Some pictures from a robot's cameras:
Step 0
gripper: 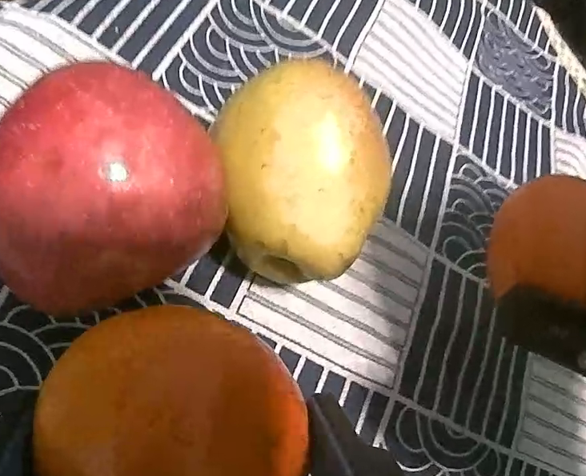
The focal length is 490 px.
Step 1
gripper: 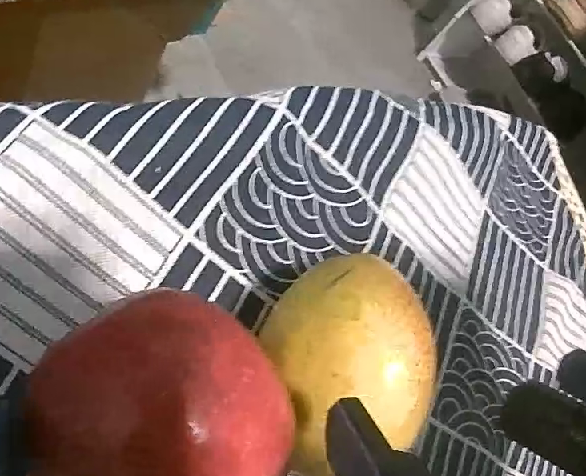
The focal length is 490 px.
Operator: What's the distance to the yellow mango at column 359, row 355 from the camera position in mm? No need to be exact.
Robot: The yellow mango at column 359, row 355 sits about 137 millimeters away.
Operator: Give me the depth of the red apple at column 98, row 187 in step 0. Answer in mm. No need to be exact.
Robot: The camera is 104 millimeters from the red apple at column 98, row 187 in step 0.
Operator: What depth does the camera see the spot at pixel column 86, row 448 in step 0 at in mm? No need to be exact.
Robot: I'd say 78 millimeters.
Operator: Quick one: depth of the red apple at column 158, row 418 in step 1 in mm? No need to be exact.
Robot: Maybe 90 millimeters.
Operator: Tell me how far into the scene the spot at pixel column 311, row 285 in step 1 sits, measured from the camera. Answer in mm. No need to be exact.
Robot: 155 millimeters.
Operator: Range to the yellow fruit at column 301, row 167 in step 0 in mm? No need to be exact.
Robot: Maybe 142 millimeters.
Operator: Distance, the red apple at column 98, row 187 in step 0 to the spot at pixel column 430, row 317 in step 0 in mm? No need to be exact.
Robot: I'd say 157 millimeters.
